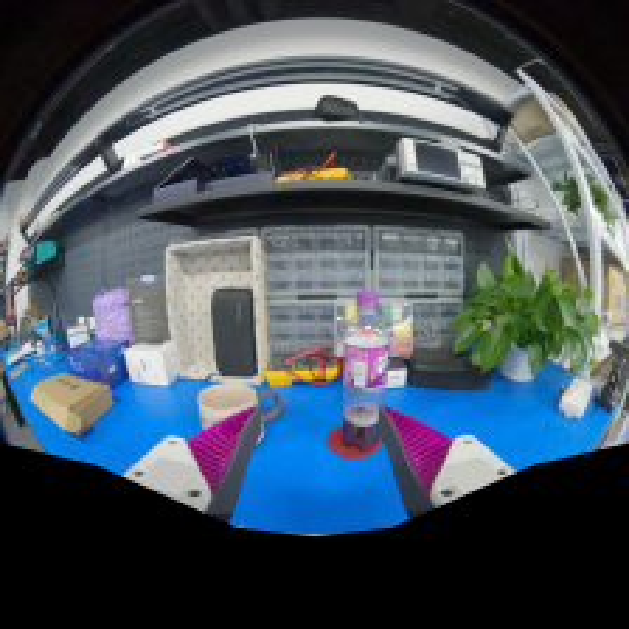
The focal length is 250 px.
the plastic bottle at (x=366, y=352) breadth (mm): 55
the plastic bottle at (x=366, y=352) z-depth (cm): 29.4
